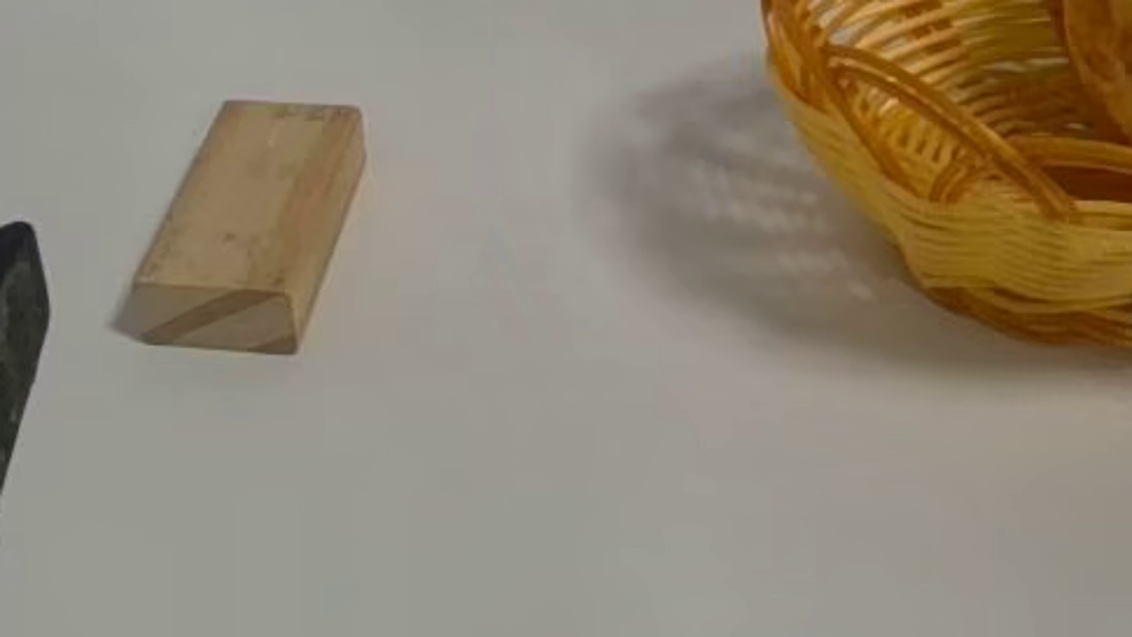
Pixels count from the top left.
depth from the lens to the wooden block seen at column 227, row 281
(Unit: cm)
Around 27.3 centimetres
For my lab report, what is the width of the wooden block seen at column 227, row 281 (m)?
Around 0.032 metres
